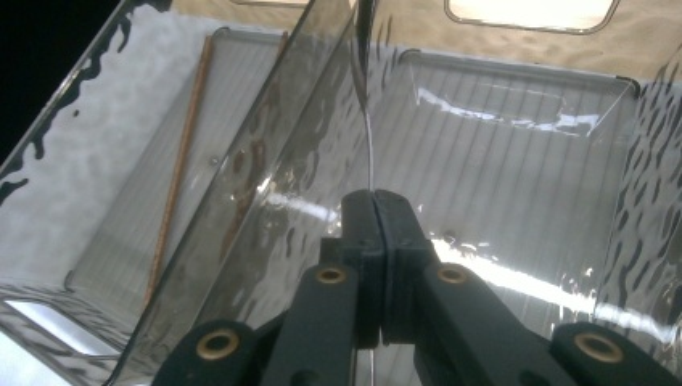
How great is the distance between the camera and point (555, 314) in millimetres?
172

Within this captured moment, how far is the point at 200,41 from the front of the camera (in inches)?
12.36

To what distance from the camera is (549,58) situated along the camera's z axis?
218 millimetres

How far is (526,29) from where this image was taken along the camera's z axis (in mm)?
206

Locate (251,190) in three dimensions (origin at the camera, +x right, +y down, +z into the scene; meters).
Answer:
(-0.047, -0.001, 0.184)

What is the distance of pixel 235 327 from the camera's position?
0.195 feet

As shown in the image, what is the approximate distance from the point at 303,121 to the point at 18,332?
0.169 m

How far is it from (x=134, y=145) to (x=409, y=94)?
22.0 centimetres

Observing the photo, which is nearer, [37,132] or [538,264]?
[538,264]

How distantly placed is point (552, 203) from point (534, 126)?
1.98 inches

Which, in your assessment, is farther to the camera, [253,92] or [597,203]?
[253,92]

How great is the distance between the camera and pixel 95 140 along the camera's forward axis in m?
0.255

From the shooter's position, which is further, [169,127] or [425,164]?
[169,127]

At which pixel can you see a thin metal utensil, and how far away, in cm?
[369,137], 23.5 cm

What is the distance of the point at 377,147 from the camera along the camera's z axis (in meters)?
0.234

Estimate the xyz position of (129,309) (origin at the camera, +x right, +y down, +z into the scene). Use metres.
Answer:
(-0.144, 0.080, 0.237)

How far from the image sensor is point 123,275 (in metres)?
0.249

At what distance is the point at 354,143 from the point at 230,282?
0.122 m
